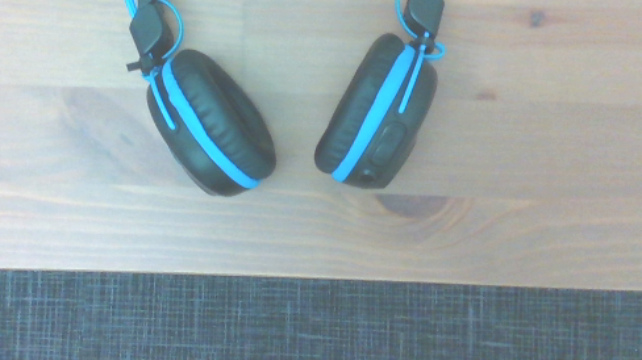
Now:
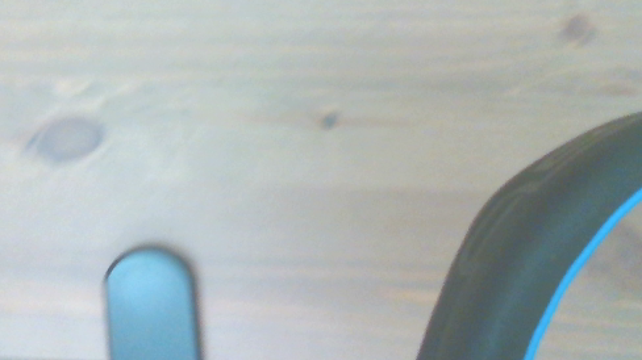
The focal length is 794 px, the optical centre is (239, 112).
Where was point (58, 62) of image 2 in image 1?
out of view
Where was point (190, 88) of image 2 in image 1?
out of view
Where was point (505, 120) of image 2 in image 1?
[31, 10]
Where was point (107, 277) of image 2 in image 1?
out of view
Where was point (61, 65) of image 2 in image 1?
out of view
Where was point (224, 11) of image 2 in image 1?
out of view
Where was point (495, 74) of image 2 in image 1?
out of view
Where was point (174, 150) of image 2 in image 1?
out of view
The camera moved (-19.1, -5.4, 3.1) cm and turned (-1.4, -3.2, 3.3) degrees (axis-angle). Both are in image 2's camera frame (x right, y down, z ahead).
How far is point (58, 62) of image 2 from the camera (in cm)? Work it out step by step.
Same point in image 1: out of view, so can't triangulate
Estimated depth: about 35.0 cm
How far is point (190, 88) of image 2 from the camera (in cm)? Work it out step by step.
Same point in image 1: out of view, so can't triangulate
Estimated depth: about 34.7 cm
